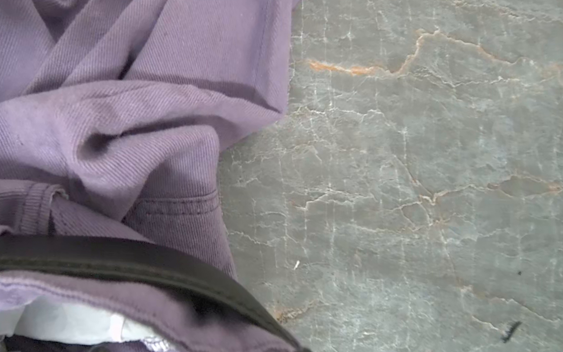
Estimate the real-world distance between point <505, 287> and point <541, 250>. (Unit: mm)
Best guess: 48 mm.
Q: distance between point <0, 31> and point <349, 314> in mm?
The distance is about 260 mm.
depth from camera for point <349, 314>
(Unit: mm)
Depth: 223 mm.
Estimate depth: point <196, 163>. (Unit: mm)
Somewhere near 140 mm.
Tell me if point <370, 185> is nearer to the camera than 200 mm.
no
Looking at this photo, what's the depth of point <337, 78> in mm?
It's 241 mm away.
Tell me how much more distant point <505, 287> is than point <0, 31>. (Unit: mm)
I'd say 160 mm.
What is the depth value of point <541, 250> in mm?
Looks like 306 mm.
